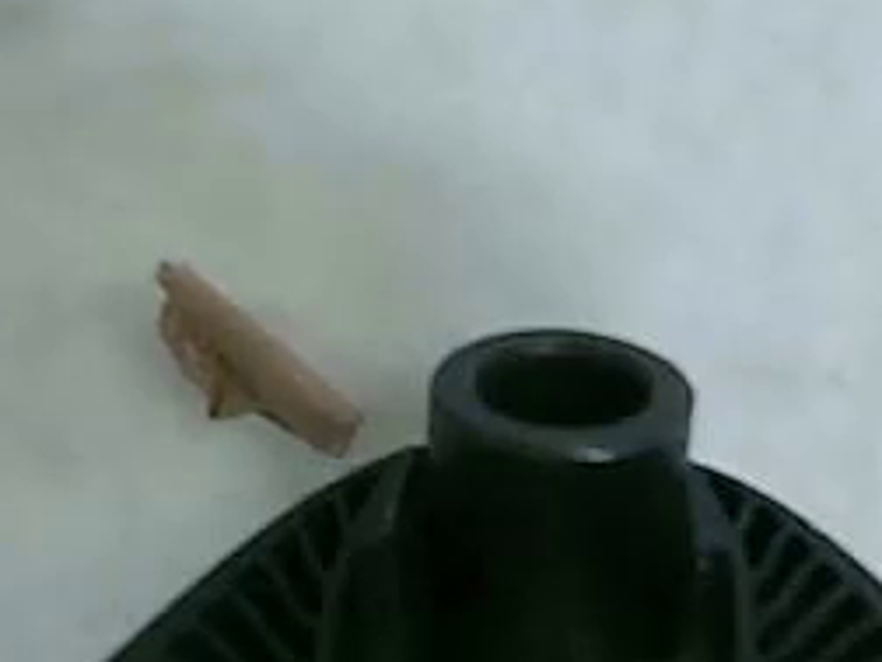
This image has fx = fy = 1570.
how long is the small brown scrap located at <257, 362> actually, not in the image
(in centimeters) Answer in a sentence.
In the real world, the longest dimension of the small brown scrap located at <257, 362> is about 2.1 cm.

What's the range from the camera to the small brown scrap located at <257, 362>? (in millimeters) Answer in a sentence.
The small brown scrap located at <257, 362> lies at roughly 139 mm from the camera.

